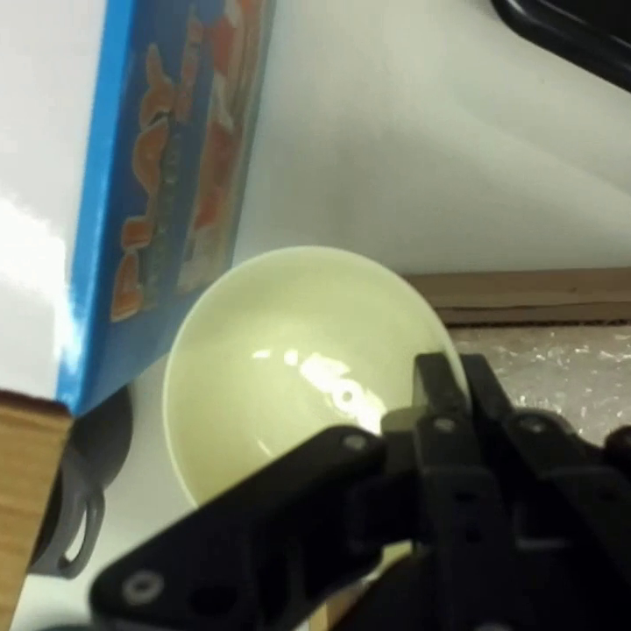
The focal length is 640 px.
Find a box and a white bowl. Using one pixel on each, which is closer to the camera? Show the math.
Box: at (86, 99), depth ≈ 14.8 cm
White bowl: at (308, 329), depth ≈ 18.9 cm
Depths: 14.8 < 18.9
Closer: box
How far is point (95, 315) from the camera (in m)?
0.159
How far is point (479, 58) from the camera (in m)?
0.288
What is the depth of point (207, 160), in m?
0.225
